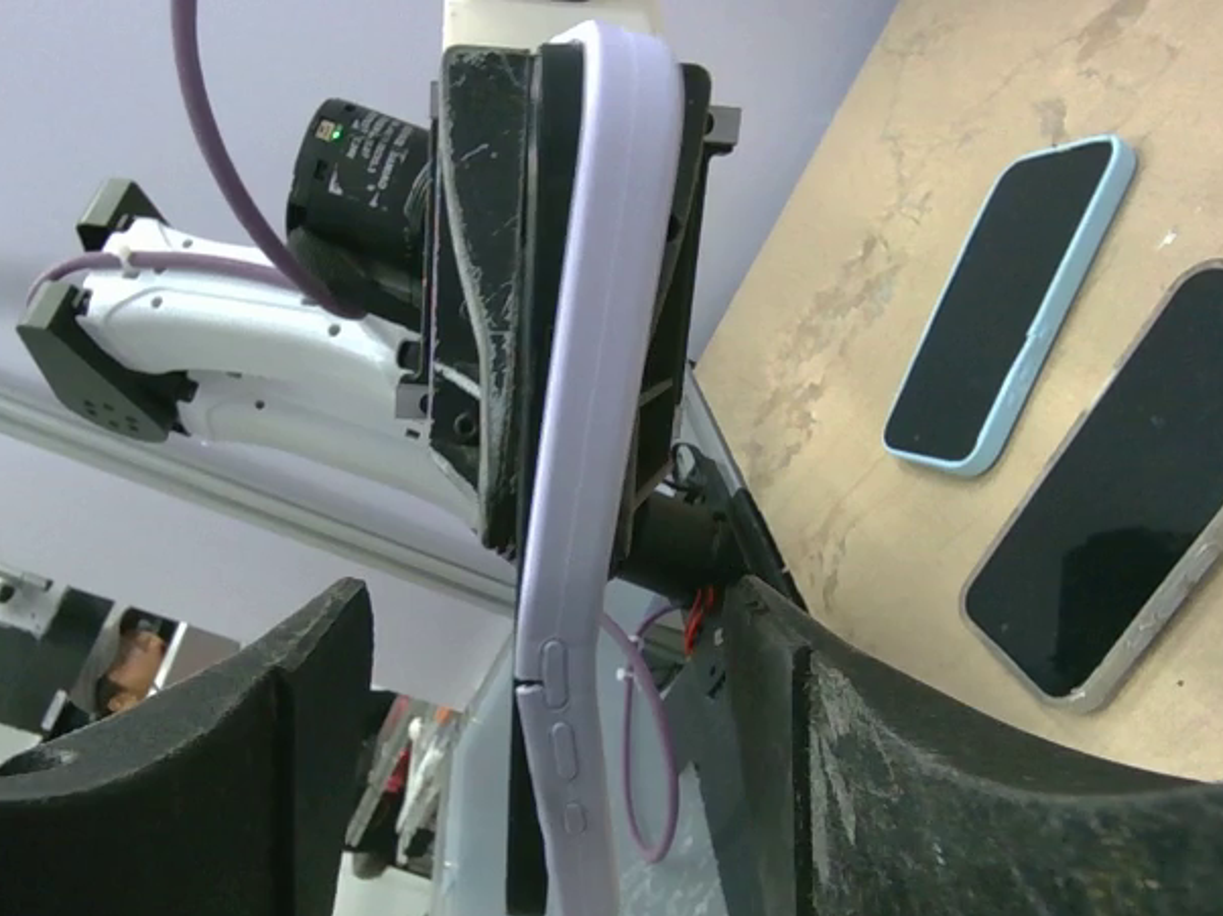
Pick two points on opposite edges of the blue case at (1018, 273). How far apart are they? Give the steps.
Physical size ≈ 15.0 cm
Opposite edges: (929, 465), (1080, 141)
Size in the image = sqrt((1080 - 929)^2 + (465 - 141)^2) = 357 px
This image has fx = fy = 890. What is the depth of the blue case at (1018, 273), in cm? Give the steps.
Distance from the camera = focal length * physical size / size in the image = 890 * 15.0 / 357 = 37.4 cm
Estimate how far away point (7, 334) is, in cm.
79.0
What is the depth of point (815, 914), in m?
0.098
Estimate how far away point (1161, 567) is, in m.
0.268
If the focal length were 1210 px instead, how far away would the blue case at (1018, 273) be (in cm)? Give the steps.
Distance from the camera = focal length * physical size / size in the image = 1210 * 15.0 / 357 = 50.8 cm
